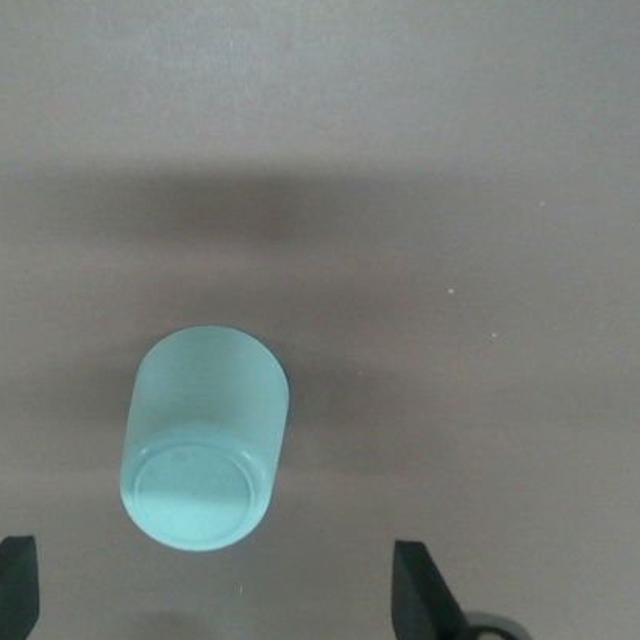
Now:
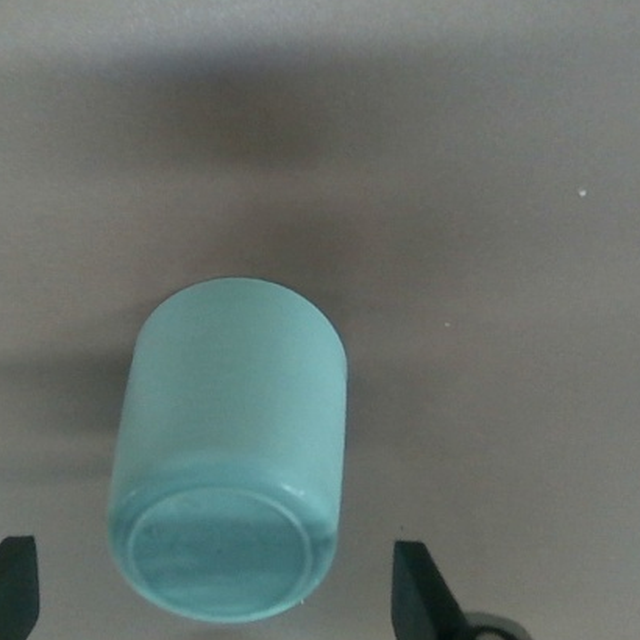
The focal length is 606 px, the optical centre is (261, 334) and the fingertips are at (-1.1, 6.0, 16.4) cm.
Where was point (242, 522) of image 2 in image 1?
[212, 473]
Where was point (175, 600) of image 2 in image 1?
[161, 528]
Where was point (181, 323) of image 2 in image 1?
[177, 351]
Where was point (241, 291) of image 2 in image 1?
[219, 333]
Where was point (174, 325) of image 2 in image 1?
[171, 352]
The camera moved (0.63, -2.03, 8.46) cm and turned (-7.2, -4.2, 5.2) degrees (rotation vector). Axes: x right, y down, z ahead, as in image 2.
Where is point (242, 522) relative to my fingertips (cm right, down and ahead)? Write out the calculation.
In image 1: (212, 473)
Lens distortion: small
With the camera's turn undone = (212, 473) rotated by (7.2, 4.2, -5.2) degrees = (266, 396)
Shift in y = 396 - 522 = -126 px
Pixels from centre = 396 - 334 = 62 px
Depth = (focal length * move down - pixels from centre * move ahead) / shift = (606 * (-2.03) - 62 * 8.46) / (-126) = (-1230.18 - 524.52) / (-126) = -1754.7 / (-126) = 13.9 cm
Right of the camera = (x - centre x) * depth / focal length = (242 - 261) * 13.9 / 606 = -0.4 cm
Down from the camera = (y - centre y) * depth / focal length = (522 - 334) * 13.9 / 606 = 4.3 cm
From the fingertips = (right, down, depth) - fingertips = (-0.4, 4.3, 13.9) - (-1.1, 6.0, 16.4) = (0.7, -1.7, -2.5) cm
If I closed now, would that point be between the fingertips? no
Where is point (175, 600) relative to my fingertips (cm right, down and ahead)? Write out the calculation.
In image 1: (161, 528)
Lens distortion: small
With the camera's turn undone = (161, 528) rotated by (7.2, 4.2, -5.2) degrees = (222, 452)
Shift in y = 452 - 600 = -148 px
Pixels from centre = 452 - 334 = 118 px
Depth = (focal length * move down - pixels from centre * move ahead) / shift = (606 * (-2.03) - 118 * 8.46) / (-148) = (-1230.18 - 998.28) / (-148) = -2228.46 / (-148) = 15.1 cm
Right of the camera = (x - centre x) * depth / focal length = (175 - 261) * 15.1 / 606 = -2.1 cm
Down from the camera = (y - centre y) * depth / focal length = (600 - 334) * 15.1 / 606 = 6.6 cm
From the fingertips = (right, down, depth) - fingertips = (-2.1, 6.6, 15.1) - (-1.1, 6.0, 16.4) = (-1.0, 0.6, -1.3) cm
If I closed now, would that point be between the fingertips? yes
